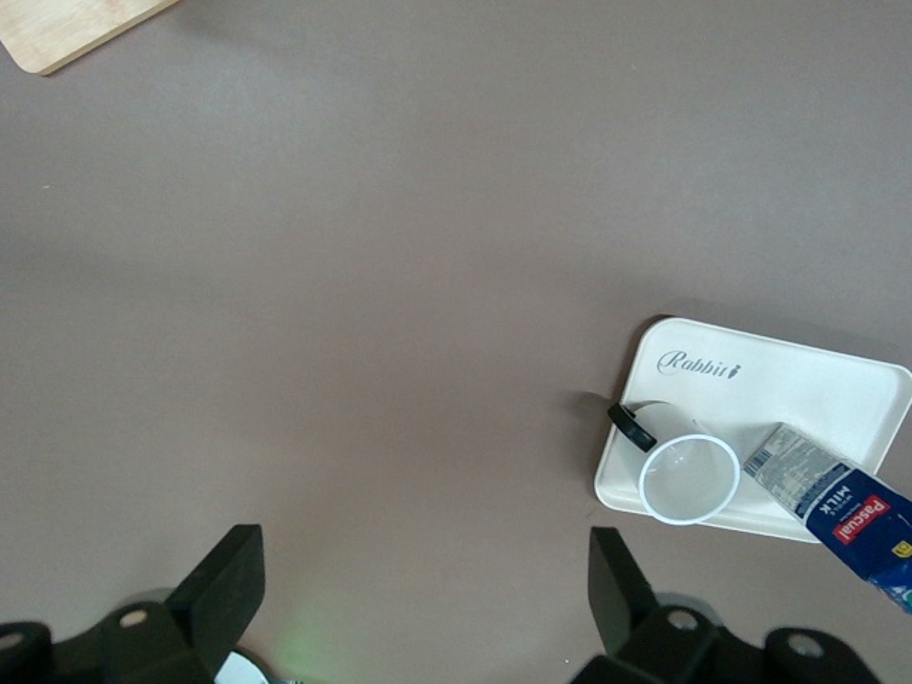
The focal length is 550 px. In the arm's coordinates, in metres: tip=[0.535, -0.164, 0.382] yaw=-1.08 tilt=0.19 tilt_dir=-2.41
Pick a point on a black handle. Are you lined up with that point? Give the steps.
Black handle: pixel (622, 416)
Going straight down, the gripper lands at: (431, 305)
Gap right in the picture: about 0.178 m
Gap up in the picture: about -0.101 m
Picture right, in the arm's axes = (cos(yaw), sin(yaw)) = (cos(-1.08), sin(-1.08)) = (0.471, -0.882)
Picture up, in the arm's axes = (-sin(yaw), cos(yaw)) = (0.882, 0.471)
Move = gap right * picture right + gap up * picture up = 0.178 * (0.471, -0.882) + (-0.101) * (0.882, 0.471) = (-0.005, -0.205) m
Target = tip + move = (0.535, -0.164) + (-0.005, -0.205) = (0.530, -0.369) m
Distance to move = sqrt((-0.005)^2 + (-0.205)^2) = 0.205 m
Lined up (within 0.02 m)? 0.205 >= 0.02, so no
